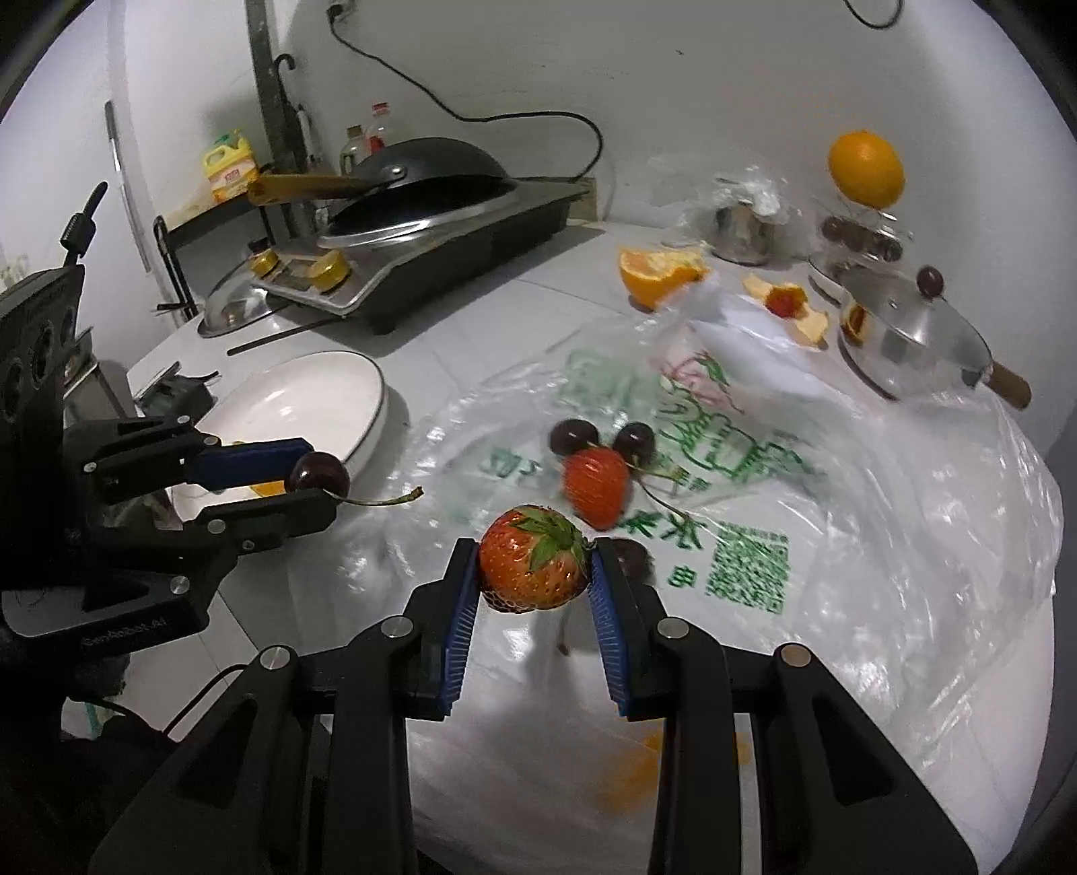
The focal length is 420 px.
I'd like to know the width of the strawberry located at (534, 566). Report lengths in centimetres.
About 3.0 centimetres.
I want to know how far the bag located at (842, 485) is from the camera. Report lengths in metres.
About 0.176 metres.
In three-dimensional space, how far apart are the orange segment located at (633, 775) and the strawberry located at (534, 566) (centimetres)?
About 10.7 centimetres.
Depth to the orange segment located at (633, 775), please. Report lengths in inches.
About 4.7 inches.
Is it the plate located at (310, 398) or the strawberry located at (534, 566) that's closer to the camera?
The strawberry.
